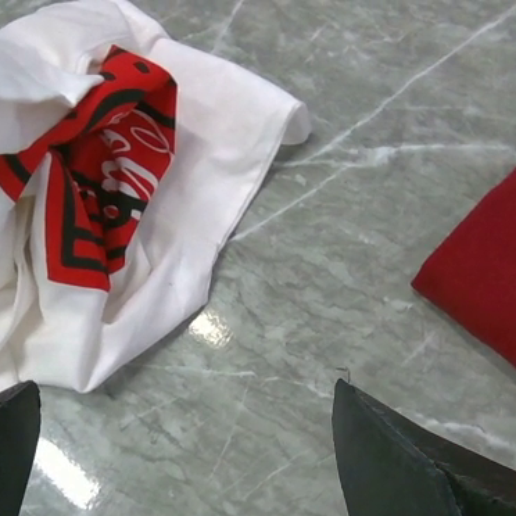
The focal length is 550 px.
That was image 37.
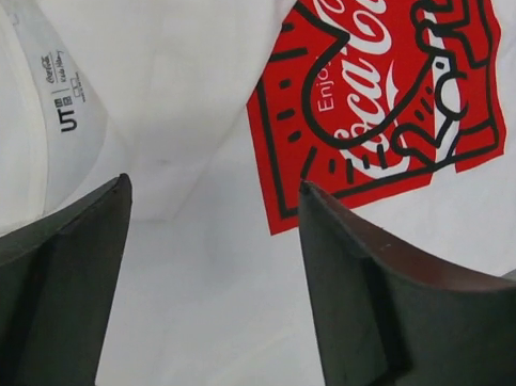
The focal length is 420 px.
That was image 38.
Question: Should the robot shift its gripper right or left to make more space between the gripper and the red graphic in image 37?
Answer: Right.

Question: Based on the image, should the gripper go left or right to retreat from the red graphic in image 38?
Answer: Left.

